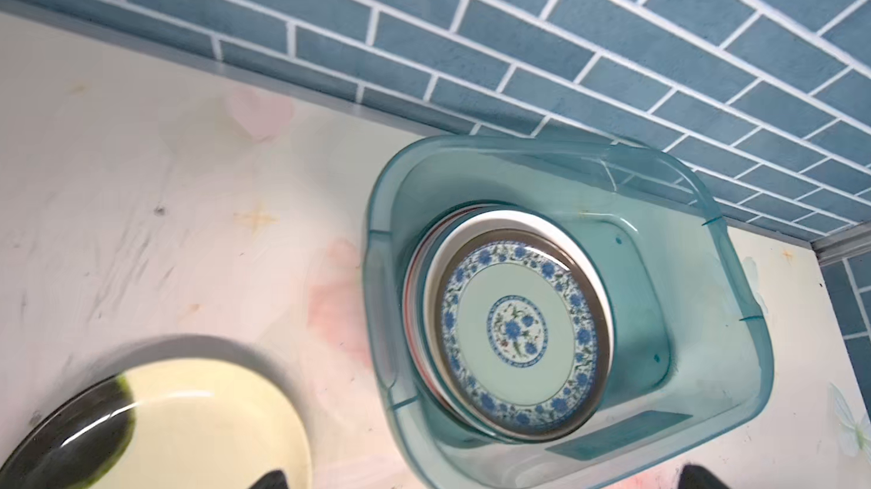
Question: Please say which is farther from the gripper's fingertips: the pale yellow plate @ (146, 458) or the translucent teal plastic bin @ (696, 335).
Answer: The translucent teal plastic bin.

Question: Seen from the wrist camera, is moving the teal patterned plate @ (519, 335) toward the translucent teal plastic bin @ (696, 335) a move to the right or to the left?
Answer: Right.

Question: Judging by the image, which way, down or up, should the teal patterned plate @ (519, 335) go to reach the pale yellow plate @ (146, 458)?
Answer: Down.

